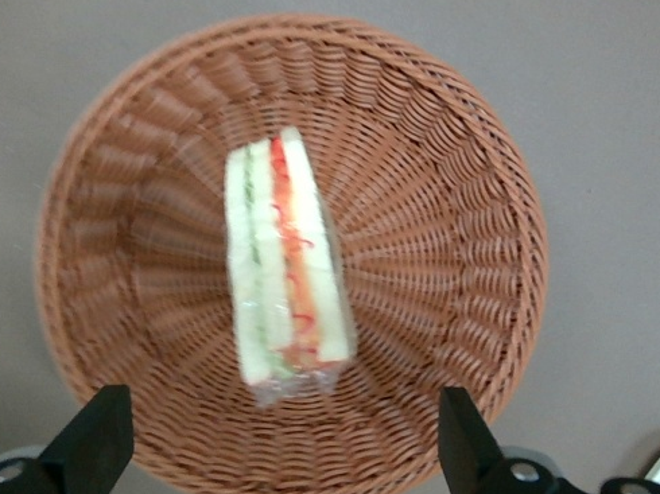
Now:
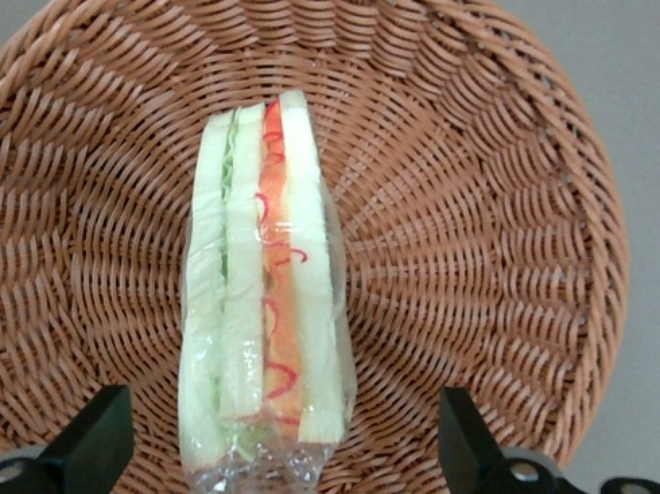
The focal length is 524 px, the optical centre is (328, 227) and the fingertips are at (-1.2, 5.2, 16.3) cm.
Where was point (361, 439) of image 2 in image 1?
[368, 387]
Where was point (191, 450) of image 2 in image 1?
[251, 374]
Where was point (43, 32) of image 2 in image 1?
[108, 105]
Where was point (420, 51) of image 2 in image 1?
[380, 89]
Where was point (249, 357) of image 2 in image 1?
[281, 312]
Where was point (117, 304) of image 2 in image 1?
[171, 300]
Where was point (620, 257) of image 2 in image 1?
[539, 226]
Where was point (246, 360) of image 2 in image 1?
[279, 314]
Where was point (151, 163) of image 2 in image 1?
[187, 190]
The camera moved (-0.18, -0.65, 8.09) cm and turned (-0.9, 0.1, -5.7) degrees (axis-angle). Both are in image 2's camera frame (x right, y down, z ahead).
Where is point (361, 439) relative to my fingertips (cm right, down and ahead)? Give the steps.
Same point in image 1: (368, 387)
Lens distortion: small
Corrected for the turn = (368, 387) rotated by (0.9, -0.1, 5.7) degrees = (351, 381)
Parallax in y = 381 − 439 = -58 px
Pixels from centre = 381 − 227 = 154 px
Depth = (focal length × move down − pixels from centre × move ahead) / parallax = (524 × (-0.65) − 154 × 8.09) / (-58) = (-340.6 − 1245.86) / (-58) = -1586.46 / (-58) = 27.4 cm
Right of the camera = (x − centre x) × depth / focal length = (361 − 328) × 27.4 / 524 = 1.7 cm
Down from the camera = (y − centre y) × depth / focal length = (439 − 227) × 27.4 / 524 = 11.1 cm
From the fingertips = (right, down, depth) − fingertips = (1.7, 11.1, 27.4) − (-1.2, 5.2, 16.3) = (2.9, 5.9, 11.1) cm
Would closing now pinch that exact spot? no
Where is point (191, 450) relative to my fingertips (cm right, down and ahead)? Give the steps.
Same point in image 1: (251, 374)
Lens distortion: small
Corrected for the turn = (251, 374) rotated by (0.9, -0.1, 5.7) degrees = (237, 357)
Parallax in y = 357 − 450 = -93 px
Pixels from centre = 357 − 227 = 130 px
Depth = (focal length × move down − pixels from centre × move ahead) / parallax = (524 × (-0.65) − 130 × 8.09) / (-93) = (-340.6 − 1051.7) / (-93) = -1392.3 / (-93) = 15.0 cm
Right of the camera = (x − centre x) × depth / focal length = (191 − 328) × 15.0 / 524 = -3.9 cm
Down from the camera = (y − centre y) × depth / focal length = (450 − 227) × 15.0 / 524 = 6.4 cm
From the fingertips = (right, down, depth) − fingertips = (-3.9, 6.4, 15.0) − (-1.2, 5.2, 16.3) = (-2.7, 1.2, -1.3) cm
Would closing now pinch that exact spot? maybe
